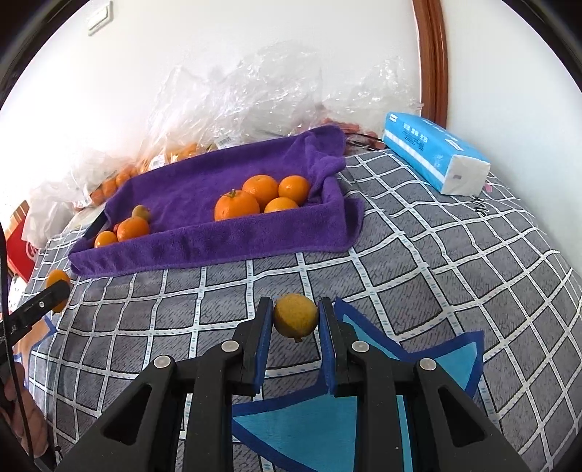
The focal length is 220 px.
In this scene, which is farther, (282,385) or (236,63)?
(236,63)

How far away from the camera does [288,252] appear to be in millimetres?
181

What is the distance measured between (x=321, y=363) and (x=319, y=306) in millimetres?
39

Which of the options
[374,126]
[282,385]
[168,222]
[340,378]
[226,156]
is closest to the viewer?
[340,378]

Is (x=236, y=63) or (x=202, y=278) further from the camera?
(x=236, y=63)

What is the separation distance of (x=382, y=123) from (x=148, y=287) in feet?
1.557

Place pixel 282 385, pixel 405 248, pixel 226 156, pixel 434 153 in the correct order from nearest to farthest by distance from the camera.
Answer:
pixel 282 385, pixel 405 248, pixel 434 153, pixel 226 156

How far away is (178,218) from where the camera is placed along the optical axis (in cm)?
24.4

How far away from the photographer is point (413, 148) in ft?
0.796

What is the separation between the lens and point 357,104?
0.362 m

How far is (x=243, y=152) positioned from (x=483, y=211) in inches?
13.39

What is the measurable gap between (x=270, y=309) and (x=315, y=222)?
0.282 ft

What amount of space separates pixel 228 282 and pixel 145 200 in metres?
0.254

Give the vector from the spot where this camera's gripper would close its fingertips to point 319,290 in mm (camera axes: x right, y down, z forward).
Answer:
(17, -5, 28)

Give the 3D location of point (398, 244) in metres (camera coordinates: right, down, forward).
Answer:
(0.080, -0.002, 0.161)

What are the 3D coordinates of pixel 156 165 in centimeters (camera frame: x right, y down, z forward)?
(-28.4, -16.9, 37.4)

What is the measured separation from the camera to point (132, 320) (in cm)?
14.7

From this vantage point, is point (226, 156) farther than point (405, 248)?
Yes

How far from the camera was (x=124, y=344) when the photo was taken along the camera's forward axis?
0.129 m

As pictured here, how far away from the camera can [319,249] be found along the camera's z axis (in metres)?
0.179

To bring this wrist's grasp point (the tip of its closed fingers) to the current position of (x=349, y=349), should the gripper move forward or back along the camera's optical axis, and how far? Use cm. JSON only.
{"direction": "back", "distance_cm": 5.5}

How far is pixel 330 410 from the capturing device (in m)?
0.092

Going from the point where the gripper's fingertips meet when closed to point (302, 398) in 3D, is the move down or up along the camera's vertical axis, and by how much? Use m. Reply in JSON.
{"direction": "down", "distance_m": 0.044}

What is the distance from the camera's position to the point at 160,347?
13.0 cm

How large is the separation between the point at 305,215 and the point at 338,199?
3.0 centimetres

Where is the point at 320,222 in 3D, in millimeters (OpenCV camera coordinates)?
(19, -19, 169)

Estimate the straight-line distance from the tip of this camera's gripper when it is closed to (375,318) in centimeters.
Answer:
5.1
